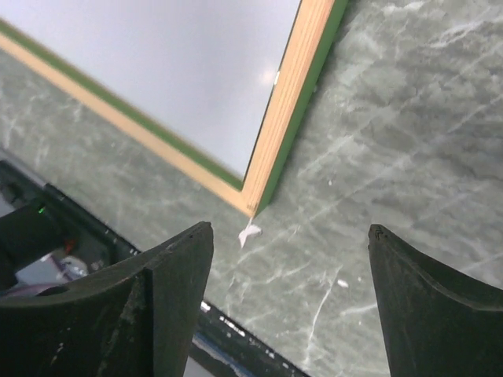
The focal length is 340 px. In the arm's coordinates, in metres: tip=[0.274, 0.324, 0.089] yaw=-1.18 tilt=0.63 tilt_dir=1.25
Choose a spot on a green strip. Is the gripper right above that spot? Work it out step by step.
Green strip: pixel (329, 31)
Where the gripper would land: (351, 169)
Gap right in the picture ≈ -0.012 m
Gap up in the picture ≈ 0.076 m
Picture right, in the arm's axes = (cos(yaw), sin(yaw)) = (cos(-1.18), sin(-1.18)) = (0.381, -0.925)
Picture up, in the arm's axes = (-sin(yaw), cos(yaw)) = (0.925, 0.381)
Move = gap right × picture right + gap up × picture up = -0.012 × (0.381, -0.925) + 0.076 × (0.925, 0.381) = (0.066, 0.040) m
Goal = tip + move = (0.274, 0.324) + (0.066, 0.040) = (0.340, 0.364) m
Distance to move = √(0.066² + 0.040²) = 0.077 m
Lined up (within 0.02 m)? 0.077 ≥ 0.02, so no
